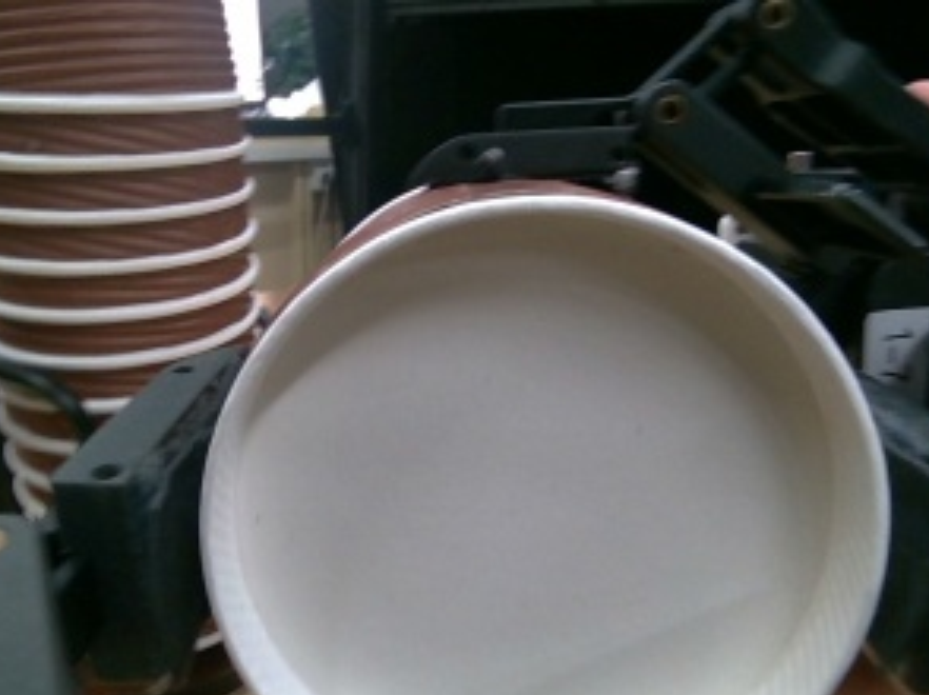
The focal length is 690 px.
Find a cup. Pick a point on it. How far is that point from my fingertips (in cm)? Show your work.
Where the fingertips would meet: pixel (494, 391), depth ≈ 11.2 cm
Cup: pixel (548, 510), depth ≈ 8.2 cm
Ahead = object depth - fingertip depth = 8.2 - 11.2 = -3.0 cm
Right of the fingertips ≈ 0.4 cm
Down from the fingertips ≈ 1.4 cm
Distance = √(ahead² + right² + down²) = √((-3.0)² + 0.4² + 1.4²) = 3.3 cm
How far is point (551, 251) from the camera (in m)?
0.08
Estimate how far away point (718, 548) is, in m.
0.08
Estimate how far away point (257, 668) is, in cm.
8.1
